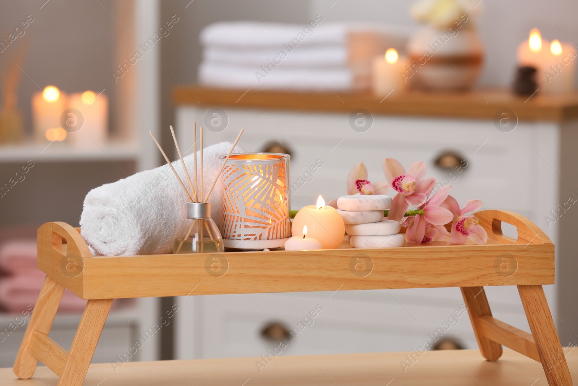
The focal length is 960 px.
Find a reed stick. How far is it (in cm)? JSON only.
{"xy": [195, 161], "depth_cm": 106.9}
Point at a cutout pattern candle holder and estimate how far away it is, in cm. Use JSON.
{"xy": [256, 201], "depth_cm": 108.9}
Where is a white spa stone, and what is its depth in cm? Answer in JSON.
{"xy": [364, 202], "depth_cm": 110.8}
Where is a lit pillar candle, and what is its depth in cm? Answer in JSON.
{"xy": [48, 114], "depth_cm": 203.5}
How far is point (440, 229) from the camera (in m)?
1.139
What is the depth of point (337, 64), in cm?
198.0
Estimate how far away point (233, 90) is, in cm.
200.5
